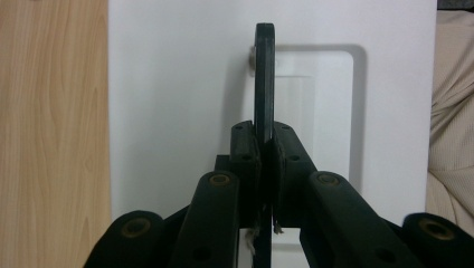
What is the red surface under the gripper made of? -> The surface is white, not red.
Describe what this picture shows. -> A black gripper holds a long, dark, narrow object above a pale surface with a rounded rectangular outline, with light wood on the left and ribbed beige fabric on the right.
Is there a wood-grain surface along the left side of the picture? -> Yes, there is.
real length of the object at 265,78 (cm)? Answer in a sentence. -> From one end to the other, the object at 265,78 is roughly 5 cm.
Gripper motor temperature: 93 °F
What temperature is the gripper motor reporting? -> The gripper motor is reporting 93 °F.
